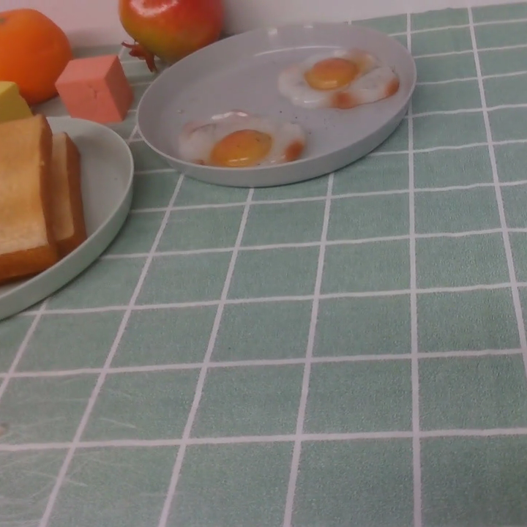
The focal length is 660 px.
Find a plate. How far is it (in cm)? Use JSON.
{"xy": [222, 81], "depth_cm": 49.8}
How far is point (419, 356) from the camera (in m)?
0.294
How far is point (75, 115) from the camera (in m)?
0.476
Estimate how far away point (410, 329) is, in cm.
30.5
